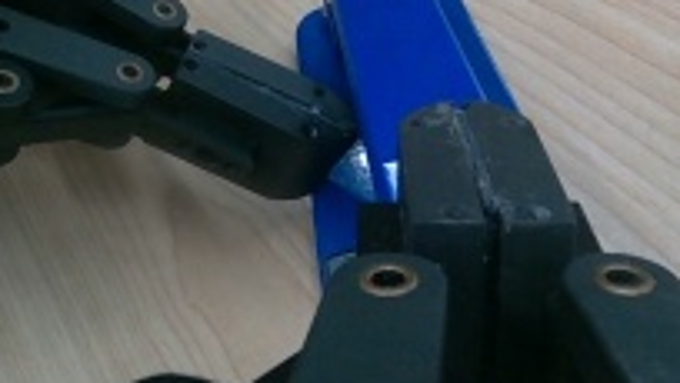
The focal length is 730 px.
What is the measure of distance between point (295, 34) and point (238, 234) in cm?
6.2

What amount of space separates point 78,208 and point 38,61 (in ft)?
0.219

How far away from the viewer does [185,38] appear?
156 mm

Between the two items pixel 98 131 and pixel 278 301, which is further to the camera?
pixel 278 301

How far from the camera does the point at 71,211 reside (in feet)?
0.635

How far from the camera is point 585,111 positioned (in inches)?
7.16

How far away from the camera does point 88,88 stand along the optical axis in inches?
5.43

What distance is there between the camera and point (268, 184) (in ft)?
0.525

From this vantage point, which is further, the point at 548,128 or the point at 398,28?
the point at 548,128

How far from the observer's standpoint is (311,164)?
15.4cm

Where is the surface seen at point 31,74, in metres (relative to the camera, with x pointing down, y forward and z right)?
(-0.022, 0.135, -0.056)

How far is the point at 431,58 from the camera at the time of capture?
14.7cm

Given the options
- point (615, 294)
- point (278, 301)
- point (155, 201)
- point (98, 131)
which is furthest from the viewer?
point (155, 201)

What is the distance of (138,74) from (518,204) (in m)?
0.090

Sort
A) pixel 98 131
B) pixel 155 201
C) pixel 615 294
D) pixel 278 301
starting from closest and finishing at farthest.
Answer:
pixel 615 294 < pixel 98 131 < pixel 278 301 < pixel 155 201

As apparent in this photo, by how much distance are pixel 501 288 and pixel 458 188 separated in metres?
0.013

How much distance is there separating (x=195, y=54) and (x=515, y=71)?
8.9 centimetres

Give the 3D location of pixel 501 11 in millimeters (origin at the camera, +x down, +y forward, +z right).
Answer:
(-53, 208, 48)

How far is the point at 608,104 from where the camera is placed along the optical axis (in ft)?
0.597

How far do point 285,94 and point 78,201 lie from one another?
7.5 centimetres

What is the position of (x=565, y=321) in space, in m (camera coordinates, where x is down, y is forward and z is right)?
(0.013, 0.071, 0.022)

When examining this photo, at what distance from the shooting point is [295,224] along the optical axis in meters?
0.178

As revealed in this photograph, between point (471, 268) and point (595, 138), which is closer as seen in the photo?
point (471, 268)
